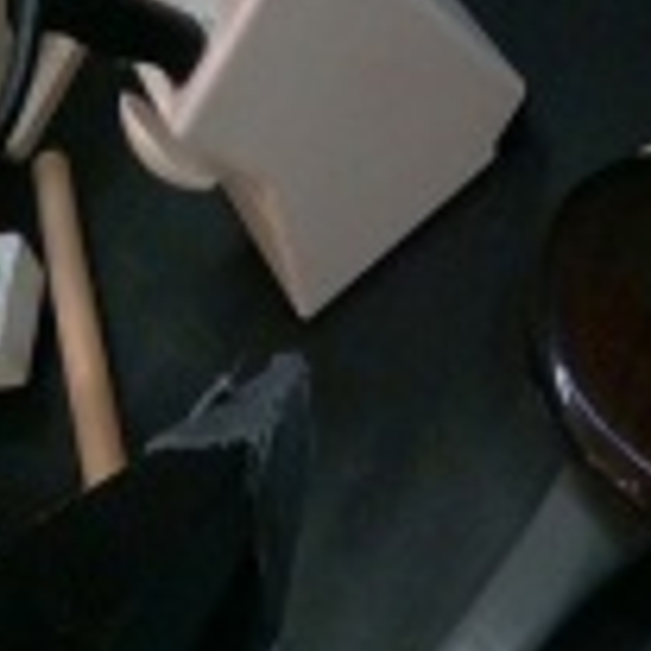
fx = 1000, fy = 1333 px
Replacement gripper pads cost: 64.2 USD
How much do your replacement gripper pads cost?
64.2 USD

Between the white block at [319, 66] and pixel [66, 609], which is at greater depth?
the white block at [319, 66]

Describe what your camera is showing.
A blurry view of a dark surface with a pale angular object, a light wooden stick and a shiny dark rounded object on it.

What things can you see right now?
A pale angular object, a wooden stick, a shiny dark rounded object, and black and white pieces

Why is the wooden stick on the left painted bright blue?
The stick isn't blue; it's a light tan wood colour.

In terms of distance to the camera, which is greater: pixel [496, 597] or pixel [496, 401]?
pixel [496, 401]

